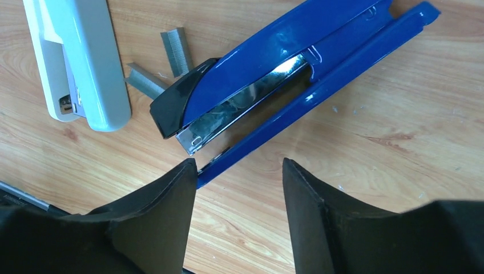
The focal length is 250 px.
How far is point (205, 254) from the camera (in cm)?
23.6
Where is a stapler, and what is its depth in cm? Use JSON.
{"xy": [69, 23], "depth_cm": 14.4}
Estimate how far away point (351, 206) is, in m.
0.075
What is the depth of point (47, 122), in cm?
23.3
